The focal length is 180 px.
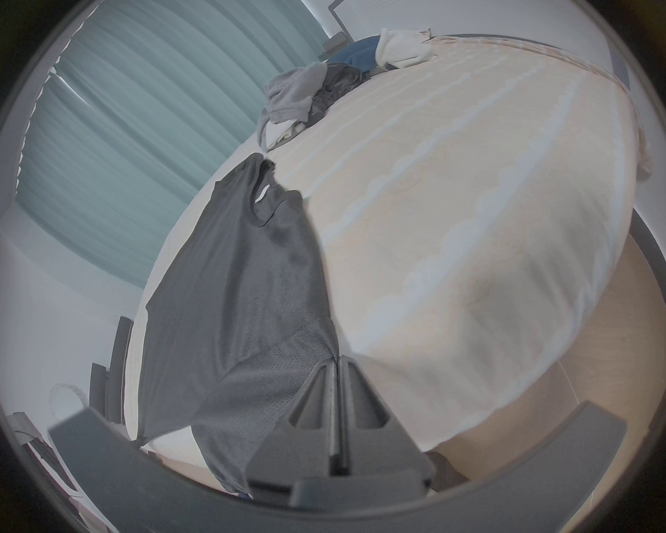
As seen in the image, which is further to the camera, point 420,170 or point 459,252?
point 420,170

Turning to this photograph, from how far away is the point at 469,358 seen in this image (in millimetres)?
62

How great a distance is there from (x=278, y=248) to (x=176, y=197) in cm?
187.5

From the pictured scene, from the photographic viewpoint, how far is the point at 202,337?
15.7cm

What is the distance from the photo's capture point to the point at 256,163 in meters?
0.29

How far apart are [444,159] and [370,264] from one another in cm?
9.9

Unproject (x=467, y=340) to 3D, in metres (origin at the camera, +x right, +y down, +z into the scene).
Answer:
(0.059, 0.032, 0.065)

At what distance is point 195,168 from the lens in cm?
117.3

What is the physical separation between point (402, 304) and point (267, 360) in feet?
0.31

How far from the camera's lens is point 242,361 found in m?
0.12

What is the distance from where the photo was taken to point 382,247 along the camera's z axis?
107 mm

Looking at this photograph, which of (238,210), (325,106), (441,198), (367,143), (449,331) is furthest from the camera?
(325,106)

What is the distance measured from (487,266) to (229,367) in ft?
0.61

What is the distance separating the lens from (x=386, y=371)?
0.251 feet

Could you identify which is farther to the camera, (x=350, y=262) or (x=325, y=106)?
(x=325, y=106)

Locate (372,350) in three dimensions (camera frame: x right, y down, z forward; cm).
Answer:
(2.0, 4.2, 8.4)

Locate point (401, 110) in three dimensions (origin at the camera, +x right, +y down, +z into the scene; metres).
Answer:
(0.085, -0.195, 0.172)

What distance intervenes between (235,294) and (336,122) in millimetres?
299

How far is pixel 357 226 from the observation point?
0.13 meters

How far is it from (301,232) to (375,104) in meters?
0.26

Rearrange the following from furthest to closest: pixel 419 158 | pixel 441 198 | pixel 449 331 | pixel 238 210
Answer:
1. pixel 238 210
2. pixel 419 158
3. pixel 441 198
4. pixel 449 331

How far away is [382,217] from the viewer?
11.7cm

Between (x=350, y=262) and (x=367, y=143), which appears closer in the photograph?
(x=350, y=262)
